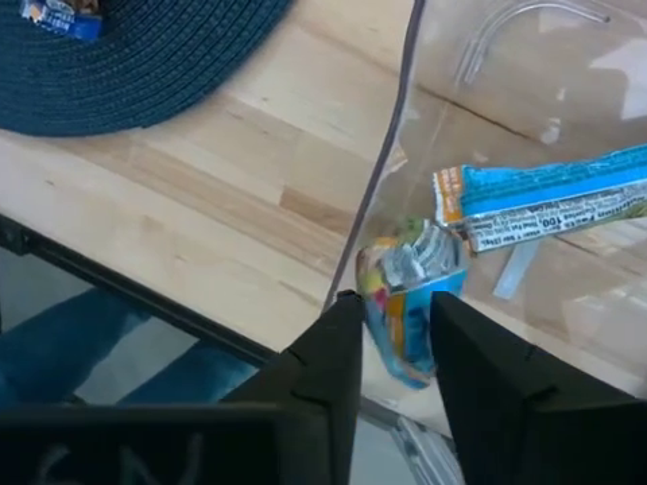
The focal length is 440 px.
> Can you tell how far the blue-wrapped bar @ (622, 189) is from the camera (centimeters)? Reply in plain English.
From the lens, the blue-wrapped bar @ (622, 189) is about 14.7 cm away.
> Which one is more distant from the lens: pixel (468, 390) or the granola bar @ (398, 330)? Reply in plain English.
In terms of distance to the camera, between pixel (468, 390) and the granola bar @ (398, 330) the larger belongs to the granola bar @ (398, 330).
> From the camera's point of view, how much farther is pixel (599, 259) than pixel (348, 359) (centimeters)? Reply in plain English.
The distance from the camera to pixel (599, 259) minus the distance to pixel (348, 359) comes out to 11.8 cm.
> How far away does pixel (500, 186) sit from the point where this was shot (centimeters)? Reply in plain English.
Along the camera's viewing axis, pixel (500, 186) is 16.8 cm out.
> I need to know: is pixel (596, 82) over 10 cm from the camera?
yes
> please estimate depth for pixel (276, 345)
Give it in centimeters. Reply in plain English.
The photo places pixel (276, 345) at a depth of 28.0 cm.
